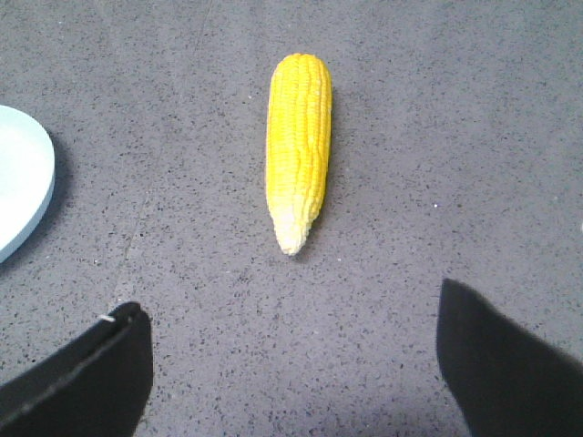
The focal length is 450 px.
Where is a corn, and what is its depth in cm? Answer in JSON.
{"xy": [301, 96], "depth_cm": 34.3}
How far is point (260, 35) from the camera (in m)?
0.47
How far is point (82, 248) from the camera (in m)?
0.32
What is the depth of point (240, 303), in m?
0.29
